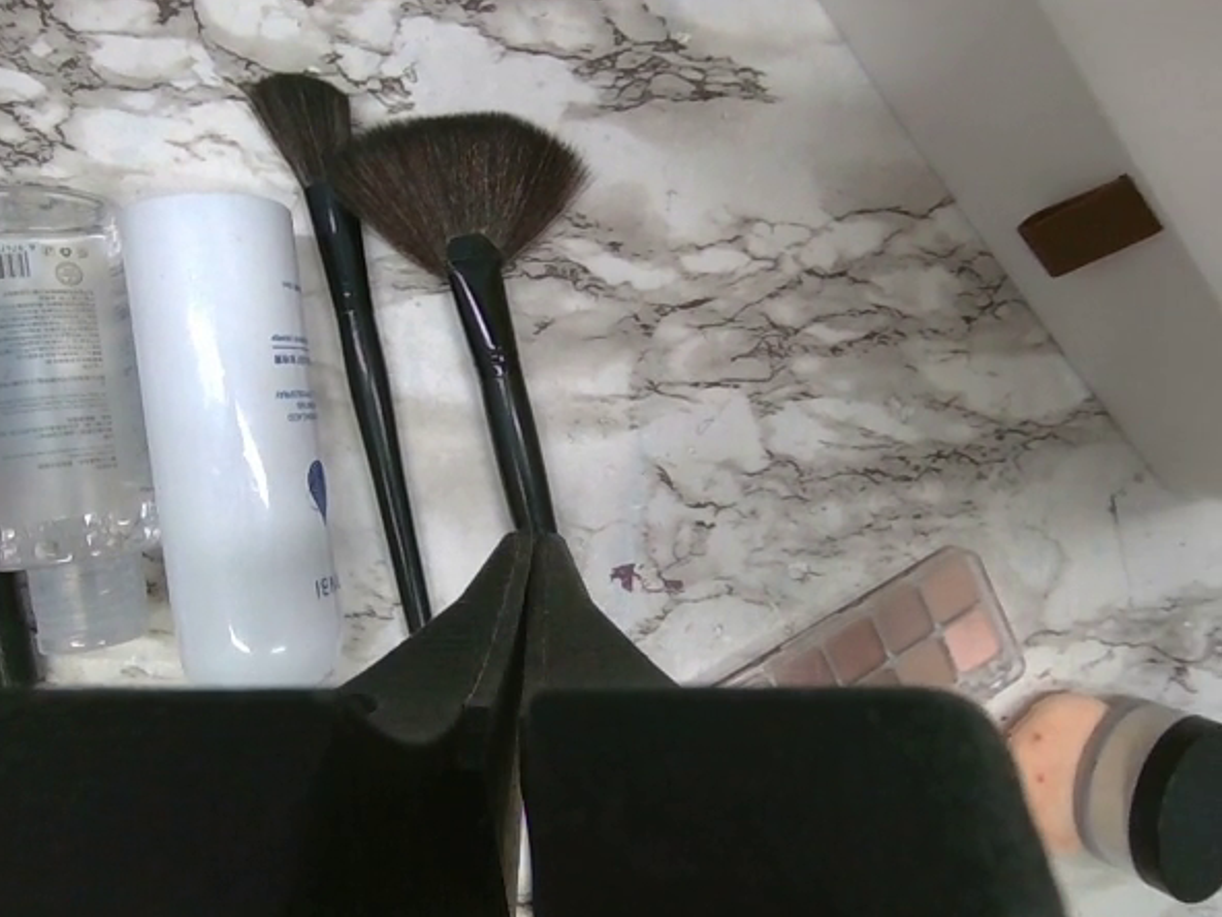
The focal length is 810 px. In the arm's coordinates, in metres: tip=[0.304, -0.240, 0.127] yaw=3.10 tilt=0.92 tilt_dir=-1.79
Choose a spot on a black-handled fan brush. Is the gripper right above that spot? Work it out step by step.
Black-handled fan brush: at (463, 191)
Where the gripper would land: (470, 517)
Gap right in the image ~ -0.004 m
Gap up in the image ~ 0.101 m
Image right, in the arm's axes = (cos(yaw), sin(yaw)) = (cos(3.10), sin(3.10)) = (-0.999, 0.042)
Image up, in the arm's axes = (-sin(yaw), cos(yaw)) = (-0.042, -0.999)
Move = gap right * image right + gap up * image up = -0.004 * (-0.999, 0.042) + 0.101 * (-0.042, -0.999) = (0.000, -0.101) m
Target = tip + move = (0.304, -0.240) + (0.000, -0.101) = (0.304, -0.341) m
Distance to move = sqrt(0.000**2 + (-0.101)**2) = 0.101 m
Lined up (within 0.02 m)? 0.101 >= 0.02, so no
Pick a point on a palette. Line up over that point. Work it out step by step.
Palette: at (925, 630)
Where the gripper would land: (470, 517)
Gap right in the image ~ 0.158 m
Gap up in the image ~ -0.041 m
Image right, in the arm's axes = (cos(yaw), sin(yaw)) = (cos(3.10), sin(3.10)) = (-0.999, 0.042)
Image up, in the arm's axes = (-sin(yaw), cos(yaw)) = (-0.042, -0.999)
Move = gap right * image right + gap up * image up = 0.158 * (-0.999, 0.042) + (-0.041) * (-0.042, -0.999) = (-0.156, 0.048) m
Target = tip + move = (0.304, -0.240) + (-0.156, 0.048) = (0.148, -0.192) m
Distance to move = sqrt((-0.156)**2 + 0.048**2) = 0.163 m
Lined up before the move (within 0.02 m)? 0.163 >= 0.02, so no
